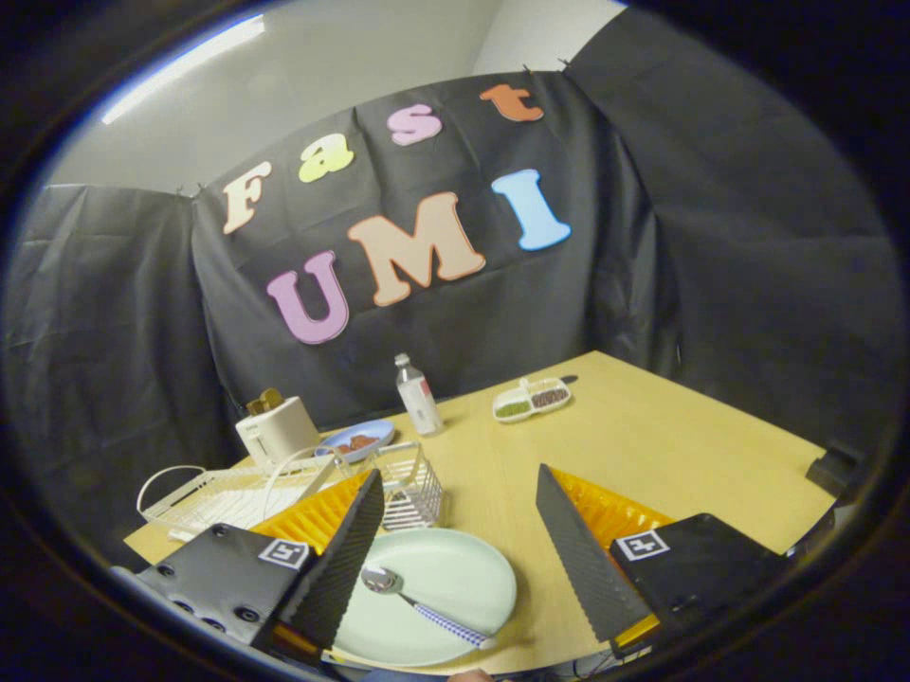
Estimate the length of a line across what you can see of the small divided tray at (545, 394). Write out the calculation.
Real size: about 15.5 cm
Edges: (492, 409), (566, 385)
Size in the image = sqrt((566 - 492)^2 + (409 - 385)^2) = 78 px
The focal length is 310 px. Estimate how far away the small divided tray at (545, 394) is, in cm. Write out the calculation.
Depth = focal length * real size / size in the image = 310 * 15.5 / 78 = 61.6 cm
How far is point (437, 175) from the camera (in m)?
0.857
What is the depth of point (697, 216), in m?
0.551
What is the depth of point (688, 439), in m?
0.297
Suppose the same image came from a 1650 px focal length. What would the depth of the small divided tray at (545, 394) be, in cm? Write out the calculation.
Depth = focal length * real size / size in the image = 1650 * 15.5 / 78 = 327.9 cm
